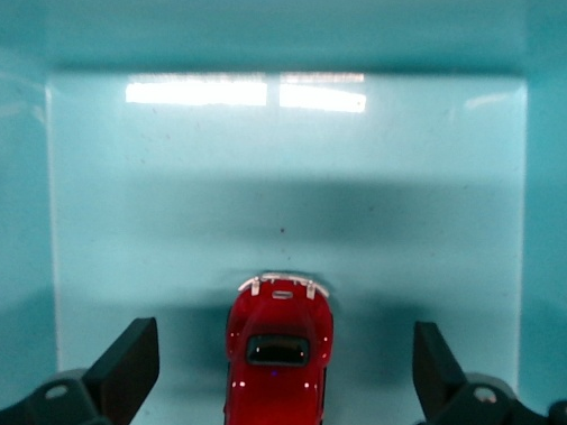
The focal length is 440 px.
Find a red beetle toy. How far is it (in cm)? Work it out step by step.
Position in the image: (279, 351)
Edges: (227, 356), (329, 359)
Size in pixels = √((329 - 227)² + (359 - 356)²) = 102 px
Actual size ≈ 4.1 cm
Distance = focal length × actual size / size in pixels = 440 × 4.1 / 102 = 17.7 cm
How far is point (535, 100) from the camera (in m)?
0.192
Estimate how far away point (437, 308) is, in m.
0.202
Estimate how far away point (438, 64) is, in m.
0.188
